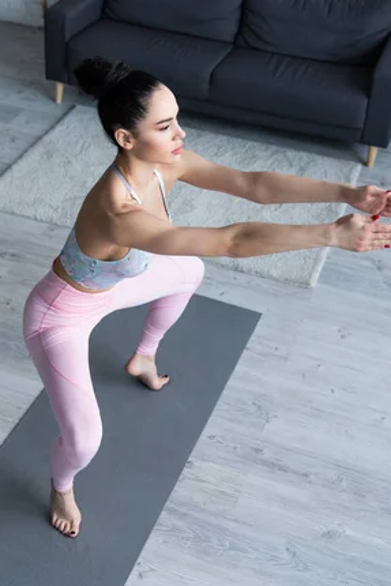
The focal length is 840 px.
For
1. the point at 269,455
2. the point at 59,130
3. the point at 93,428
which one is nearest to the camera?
the point at 93,428

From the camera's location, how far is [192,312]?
3.12m

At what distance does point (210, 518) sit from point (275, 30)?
2.72m

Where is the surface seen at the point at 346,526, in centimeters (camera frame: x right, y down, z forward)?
(43, 67, 243)

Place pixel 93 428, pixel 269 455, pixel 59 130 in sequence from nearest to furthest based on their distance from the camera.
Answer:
pixel 93 428 → pixel 269 455 → pixel 59 130

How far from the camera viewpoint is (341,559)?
7.68ft

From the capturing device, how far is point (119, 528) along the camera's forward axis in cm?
237

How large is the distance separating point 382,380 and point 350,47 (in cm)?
199

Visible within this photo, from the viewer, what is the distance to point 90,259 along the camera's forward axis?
206 cm

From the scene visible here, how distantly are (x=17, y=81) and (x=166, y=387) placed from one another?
97.6 inches

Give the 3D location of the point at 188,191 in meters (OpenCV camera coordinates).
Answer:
(-0.03, -0.45, 3.75)

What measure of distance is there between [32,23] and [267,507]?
3764 millimetres

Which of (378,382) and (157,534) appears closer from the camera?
(157,534)

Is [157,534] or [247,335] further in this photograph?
[247,335]

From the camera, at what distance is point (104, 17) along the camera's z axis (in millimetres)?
4516

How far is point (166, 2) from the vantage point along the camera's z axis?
4345mm

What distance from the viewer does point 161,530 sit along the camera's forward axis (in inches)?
93.4

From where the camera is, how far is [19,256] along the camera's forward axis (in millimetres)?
3309

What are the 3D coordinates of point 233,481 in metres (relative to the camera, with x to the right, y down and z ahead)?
(0.11, 0.56, 2.52)

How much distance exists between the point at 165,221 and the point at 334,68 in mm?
2514

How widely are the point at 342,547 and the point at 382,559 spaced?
0.11m

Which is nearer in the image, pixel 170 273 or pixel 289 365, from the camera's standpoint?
pixel 170 273

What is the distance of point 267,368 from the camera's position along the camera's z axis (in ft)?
9.59
